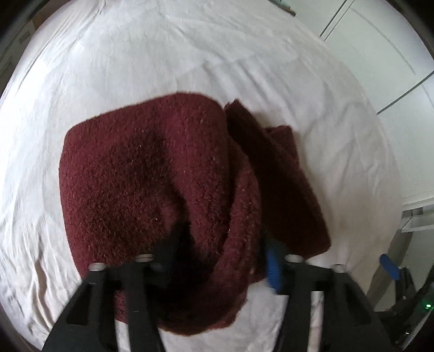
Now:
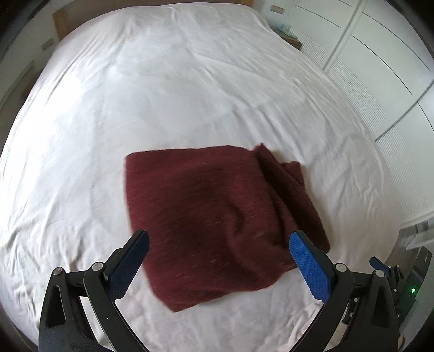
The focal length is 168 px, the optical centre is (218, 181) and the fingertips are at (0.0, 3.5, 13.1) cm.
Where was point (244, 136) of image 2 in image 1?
[215, 93]
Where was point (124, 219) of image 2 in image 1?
[62, 213]
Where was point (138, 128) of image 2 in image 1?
[89, 100]
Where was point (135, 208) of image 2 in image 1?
[64, 200]
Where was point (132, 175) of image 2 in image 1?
[64, 157]
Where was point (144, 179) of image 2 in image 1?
[72, 161]
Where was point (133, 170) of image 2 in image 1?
[66, 150]
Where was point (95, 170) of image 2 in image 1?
[46, 156]
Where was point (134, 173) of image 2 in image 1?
[66, 154]
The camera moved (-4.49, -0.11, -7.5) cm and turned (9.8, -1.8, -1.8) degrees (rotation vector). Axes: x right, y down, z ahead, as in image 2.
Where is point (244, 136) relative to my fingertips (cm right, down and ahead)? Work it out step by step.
In image 1: (215, 93)
Lens distortion: significant, but it mostly cancels in the depth
With the camera's turn undone = (215, 93) rotated by (-9.8, 1.8, 1.8) degrees = (222, 127)
Parallax in x = 222 - 244 = -22 px
Pixels from centre = 222 - 218 = 4 px
Depth = (focal length * move right - pixels from centre * move ahead) / parallax = (168 * (-4.49) - 4 * (-7.5)) / (-22) = (-754.32 - (-30)) / (-22) = -724.32 / (-22) = 32.9 cm
Right of the camera ≈ 5.4 cm
Down from the camera ≈ -9.2 cm
From the fingertips = (right, down, depth) - fingertips = (5.4, -9.2, 32.9) - (0.0, 3.5, 13.1) = (5.4, -12.7, 19.8) cm
Is that point where the fingertips would close? no
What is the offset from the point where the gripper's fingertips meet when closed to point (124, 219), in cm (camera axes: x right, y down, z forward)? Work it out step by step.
In image 1: (62, 213)
Lens distortion: too large to triangulate
Estimated depth ≈ 23.3 cm
Right of the camera ≈ -14.9 cm
Down from the camera ≈ 6.1 cm
From the fingertips = (right, down, depth) - fingertips = (-14.9, 6.1, 23.3) - (0.0, 3.5, 13.1) = (-14.9, 2.6, 10.2) cm
Is that point where the fingertips would close? no
